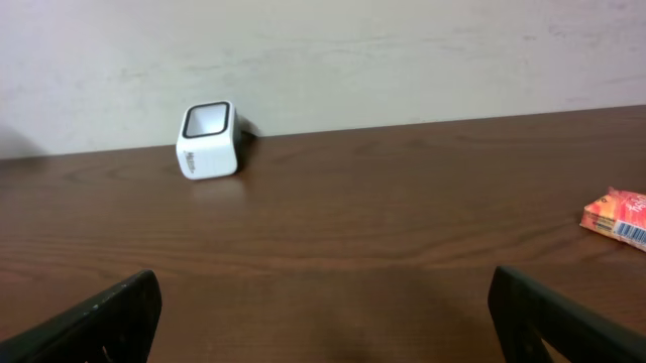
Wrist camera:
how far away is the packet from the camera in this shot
Depth: 11.9 inches.
